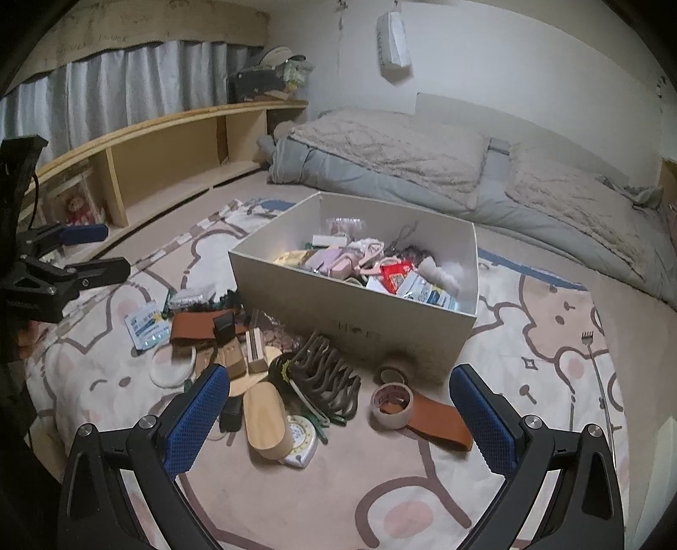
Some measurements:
### Say the depth of pixel (426, 483). (in inches)
7.6

### dist pixel (302, 367) to pixel (290, 175), in inches?
30.8

### Distance of pixel (216, 451) relative to pixel (349, 329), in inches?
8.1

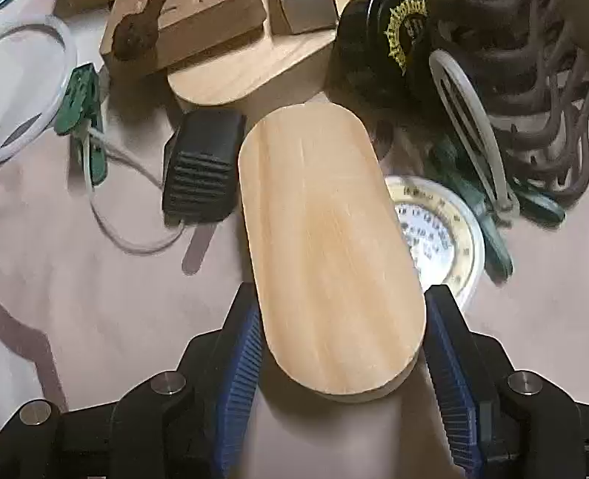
### Say the depth of pixel (524, 179). (in inches)
5.2

### dist pixel (241, 365) to pixel (273, 239), in inches?
1.4

### Distance of pixel (251, 59) relative to pixel (386, 282), in inches?
3.7

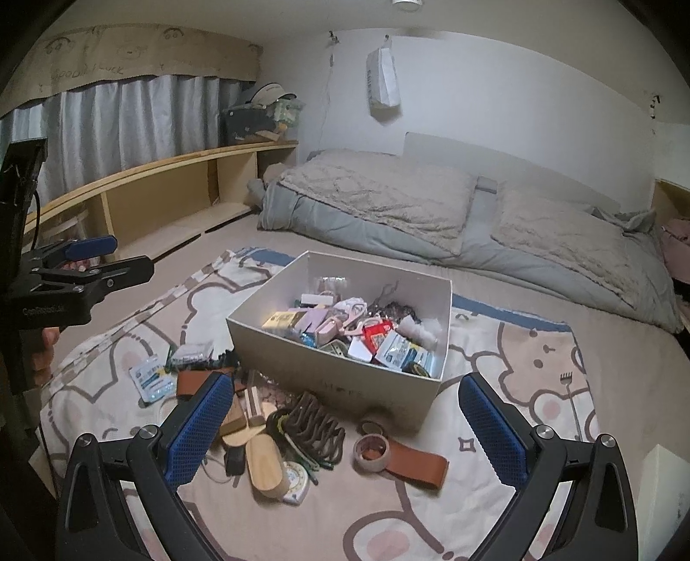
### Say the depth of pixel (404, 140). (in inches)
43.1

### dist pixel (195, 92) to pixel (212, 452), in inches?
53.5

### Distance of pixel (403, 146) relative to pixel (381, 77), in inches?
13.8

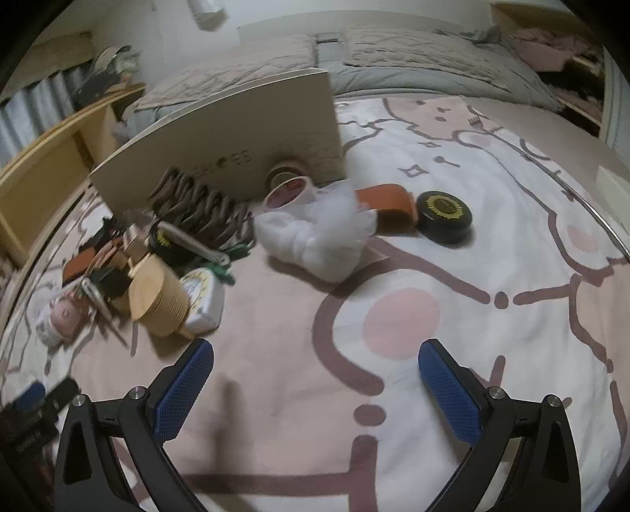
### Say the depth of pixel (394, 420). (in inches)
3.6

### dist pixel (309, 427) to pixel (446, 401), in inches?
2.4

### Distance of pixel (271, 161) relative to pixel (192, 172), in inches?
3.3

